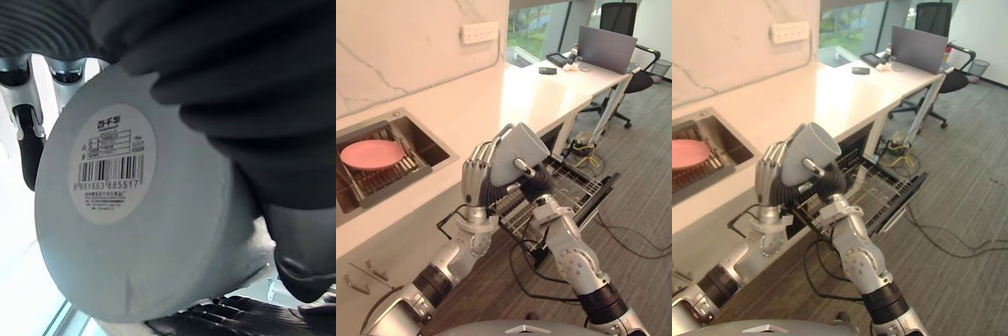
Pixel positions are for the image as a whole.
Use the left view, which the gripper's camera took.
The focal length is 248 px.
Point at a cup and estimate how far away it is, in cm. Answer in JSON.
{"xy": [194, 234], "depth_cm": 7.4}
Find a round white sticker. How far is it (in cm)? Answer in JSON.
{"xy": [113, 164], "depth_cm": 9.7}
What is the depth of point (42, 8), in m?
0.070
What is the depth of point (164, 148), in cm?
8.5
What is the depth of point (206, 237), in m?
0.072
